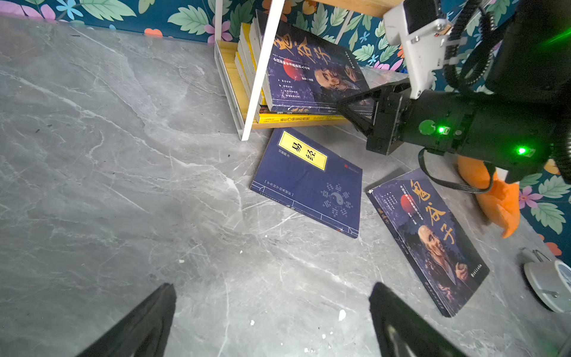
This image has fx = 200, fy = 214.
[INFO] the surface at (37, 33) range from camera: 31.1 centimeters
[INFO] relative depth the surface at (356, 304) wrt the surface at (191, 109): -6.3 centimeters
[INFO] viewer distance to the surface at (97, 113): 28.1 centimeters
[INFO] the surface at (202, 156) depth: 30.4 centimeters
